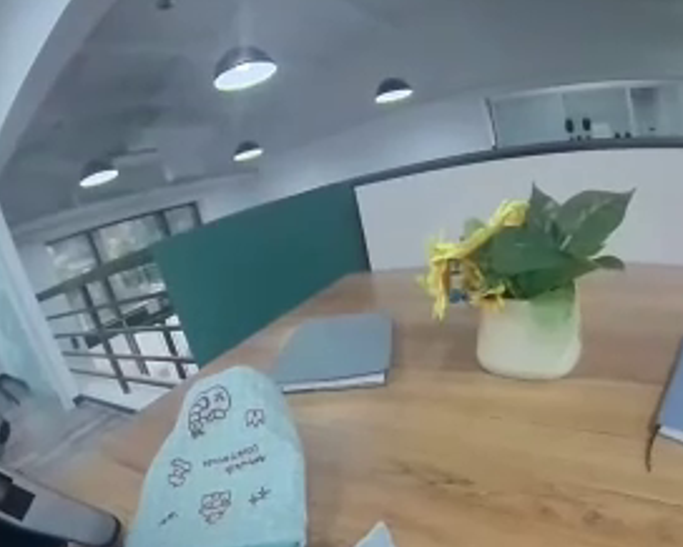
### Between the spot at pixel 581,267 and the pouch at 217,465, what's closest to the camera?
the pouch at 217,465

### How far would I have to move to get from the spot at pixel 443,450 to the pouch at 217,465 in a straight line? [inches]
6.9 inches

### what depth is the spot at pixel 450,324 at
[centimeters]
51.8 centimeters

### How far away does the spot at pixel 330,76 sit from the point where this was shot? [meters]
4.925 meters

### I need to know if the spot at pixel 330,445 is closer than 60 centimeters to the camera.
yes

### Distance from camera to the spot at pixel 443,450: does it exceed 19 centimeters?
yes

